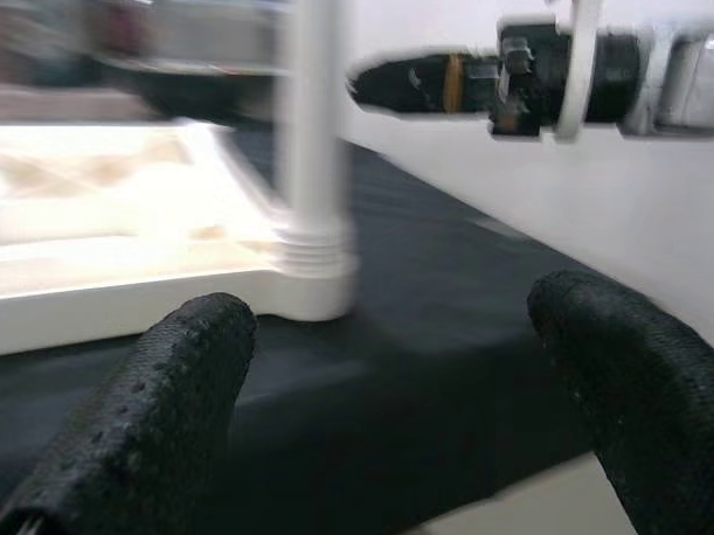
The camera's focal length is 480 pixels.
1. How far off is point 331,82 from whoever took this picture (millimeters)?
290 mm
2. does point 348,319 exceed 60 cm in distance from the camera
No
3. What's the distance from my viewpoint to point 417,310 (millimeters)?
378 mm
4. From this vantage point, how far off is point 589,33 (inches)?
9.5 in
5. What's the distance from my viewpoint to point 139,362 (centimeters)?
6.9 cm
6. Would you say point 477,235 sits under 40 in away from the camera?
Yes
